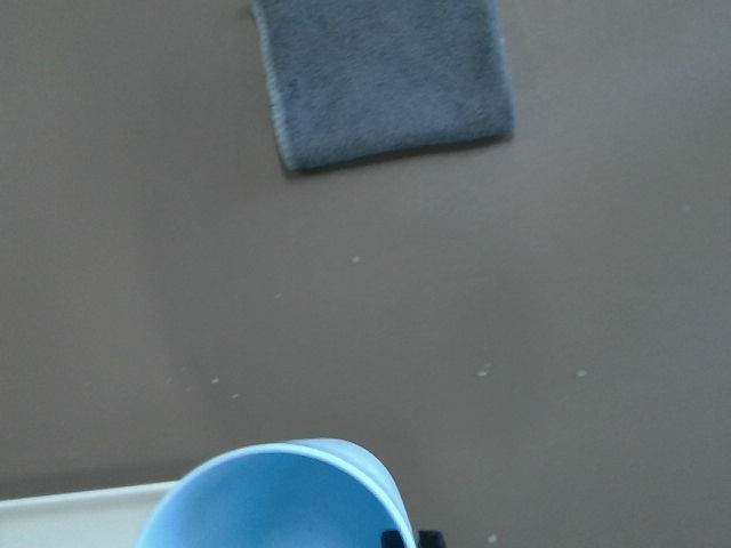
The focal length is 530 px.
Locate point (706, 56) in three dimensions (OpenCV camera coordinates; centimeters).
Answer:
(17.3, -11.0, 26.8)

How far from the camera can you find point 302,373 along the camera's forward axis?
26.8 centimetres

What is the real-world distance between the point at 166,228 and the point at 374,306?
0.12 meters

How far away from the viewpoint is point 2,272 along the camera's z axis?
0.29 m

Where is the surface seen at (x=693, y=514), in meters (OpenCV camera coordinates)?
(0.149, 0.111, 0.240)

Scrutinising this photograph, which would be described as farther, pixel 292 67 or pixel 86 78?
pixel 86 78

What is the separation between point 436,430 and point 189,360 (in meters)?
0.13

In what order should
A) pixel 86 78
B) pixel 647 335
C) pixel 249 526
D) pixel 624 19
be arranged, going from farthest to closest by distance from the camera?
pixel 86 78, pixel 624 19, pixel 647 335, pixel 249 526

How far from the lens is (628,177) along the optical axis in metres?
0.26

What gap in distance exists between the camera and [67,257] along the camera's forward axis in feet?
0.95

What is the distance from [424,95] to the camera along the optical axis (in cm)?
27.1

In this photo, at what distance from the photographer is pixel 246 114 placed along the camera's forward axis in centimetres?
29.1

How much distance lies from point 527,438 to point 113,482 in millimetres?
209

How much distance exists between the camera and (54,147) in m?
0.30

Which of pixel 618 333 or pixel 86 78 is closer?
pixel 618 333

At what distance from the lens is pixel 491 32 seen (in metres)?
0.27

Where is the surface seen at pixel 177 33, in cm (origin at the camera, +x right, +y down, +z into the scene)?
(-10.9, -13.7, 30.3)

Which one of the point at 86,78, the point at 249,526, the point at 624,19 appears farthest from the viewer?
the point at 86,78

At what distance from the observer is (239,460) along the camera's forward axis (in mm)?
202

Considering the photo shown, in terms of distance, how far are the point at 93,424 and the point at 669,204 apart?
31.4 centimetres

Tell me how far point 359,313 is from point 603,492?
14.2cm

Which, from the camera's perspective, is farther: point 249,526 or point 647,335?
point 647,335

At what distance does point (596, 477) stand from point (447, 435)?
0.07 metres
